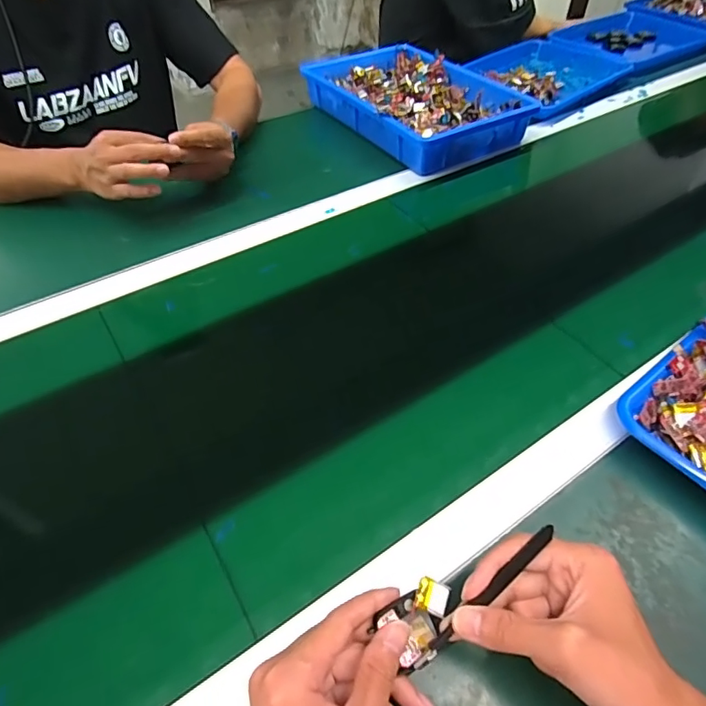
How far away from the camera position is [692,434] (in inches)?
15.72

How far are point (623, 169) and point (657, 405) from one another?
141.7cm

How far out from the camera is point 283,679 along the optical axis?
246 millimetres

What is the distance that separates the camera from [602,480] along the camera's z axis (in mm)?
400

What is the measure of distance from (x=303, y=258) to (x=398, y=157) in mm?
273

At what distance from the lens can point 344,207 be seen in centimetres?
66.6

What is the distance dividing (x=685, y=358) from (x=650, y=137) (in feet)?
4.691

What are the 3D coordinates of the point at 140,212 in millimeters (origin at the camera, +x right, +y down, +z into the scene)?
(-296, -196, 667)

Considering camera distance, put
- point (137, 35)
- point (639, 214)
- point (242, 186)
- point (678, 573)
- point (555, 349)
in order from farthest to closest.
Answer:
point (639, 214) > point (137, 35) > point (242, 186) > point (555, 349) > point (678, 573)

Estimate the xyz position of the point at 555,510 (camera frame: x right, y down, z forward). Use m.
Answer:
(0.162, 0.127, 0.384)

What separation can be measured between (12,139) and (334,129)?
52.7 centimetres

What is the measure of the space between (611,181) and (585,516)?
1556 millimetres

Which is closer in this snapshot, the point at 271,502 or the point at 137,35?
the point at 271,502

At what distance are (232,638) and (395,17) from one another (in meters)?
1.317

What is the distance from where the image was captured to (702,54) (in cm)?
111.4

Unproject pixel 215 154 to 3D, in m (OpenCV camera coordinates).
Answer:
(-0.181, -0.262, 0.630)

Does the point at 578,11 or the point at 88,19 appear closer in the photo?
the point at 88,19

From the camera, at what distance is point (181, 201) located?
676mm

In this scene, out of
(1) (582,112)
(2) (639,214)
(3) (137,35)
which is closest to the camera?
(3) (137,35)

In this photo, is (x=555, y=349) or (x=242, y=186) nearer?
(x=555, y=349)

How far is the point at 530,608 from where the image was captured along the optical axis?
300 mm

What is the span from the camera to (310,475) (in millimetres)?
413

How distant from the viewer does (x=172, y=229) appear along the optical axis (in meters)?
0.644
